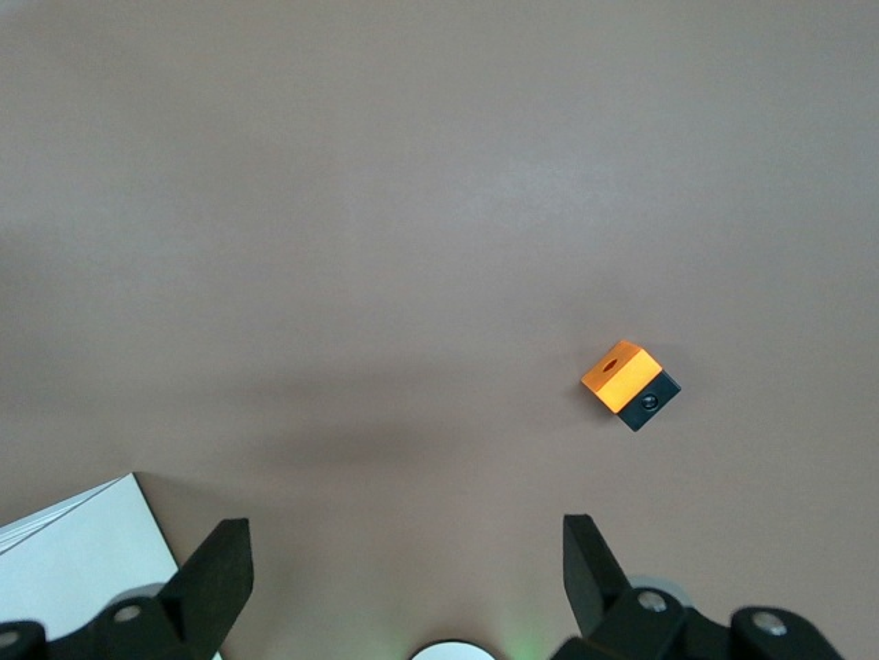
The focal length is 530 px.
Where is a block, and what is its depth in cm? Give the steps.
Pixel: (626, 378)
Opposite edges: (604, 357), (658, 410)
Apparent size = sqrt((658 - 604)^2 + (410 - 357)^2) = 76 px
Physical size ≈ 8.5 cm
Distance from the camera = focal length * physical size / apparent size = 530 * 8.5 / 76 = 59.3 cm
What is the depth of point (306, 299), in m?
0.655
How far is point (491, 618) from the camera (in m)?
0.703
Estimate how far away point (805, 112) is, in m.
0.610
